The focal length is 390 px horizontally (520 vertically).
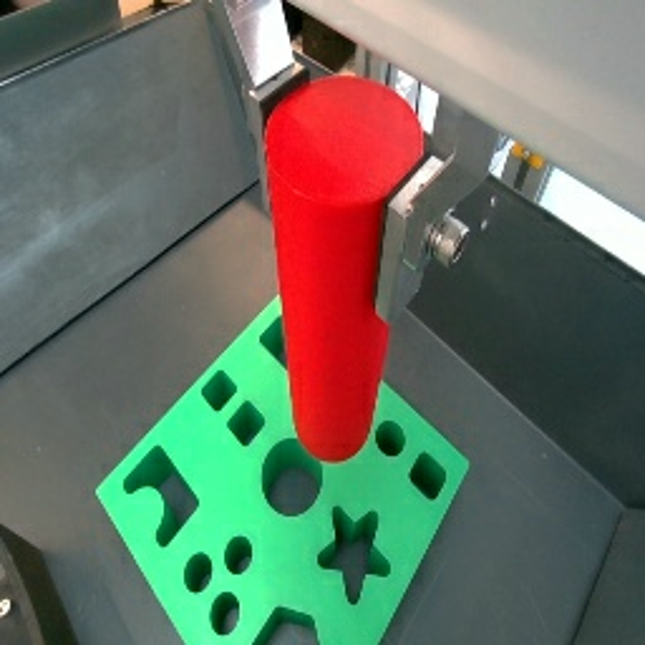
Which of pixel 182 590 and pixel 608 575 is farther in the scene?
pixel 608 575

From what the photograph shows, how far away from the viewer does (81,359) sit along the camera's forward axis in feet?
1.46

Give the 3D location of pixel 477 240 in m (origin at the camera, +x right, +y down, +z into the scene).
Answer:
(0.159, -0.060, 0.384)

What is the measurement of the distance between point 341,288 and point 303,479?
0.914ft

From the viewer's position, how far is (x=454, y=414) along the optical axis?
418 millimetres

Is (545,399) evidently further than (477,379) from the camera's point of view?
No

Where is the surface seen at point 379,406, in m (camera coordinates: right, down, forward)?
(0.060, 0.059, 0.367)

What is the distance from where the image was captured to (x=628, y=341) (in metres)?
0.32

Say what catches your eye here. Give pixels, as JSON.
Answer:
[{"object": "green block", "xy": [278, 505]}]

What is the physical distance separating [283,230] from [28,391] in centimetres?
43.4

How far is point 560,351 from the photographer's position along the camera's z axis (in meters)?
0.36

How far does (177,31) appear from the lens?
0.54m

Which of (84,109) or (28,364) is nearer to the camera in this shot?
(28,364)

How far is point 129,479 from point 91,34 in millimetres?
479

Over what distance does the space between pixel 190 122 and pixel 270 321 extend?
281 millimetres

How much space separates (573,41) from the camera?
0.190ft

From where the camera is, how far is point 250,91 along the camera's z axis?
127mm

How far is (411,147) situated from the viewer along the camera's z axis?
0.12 metres
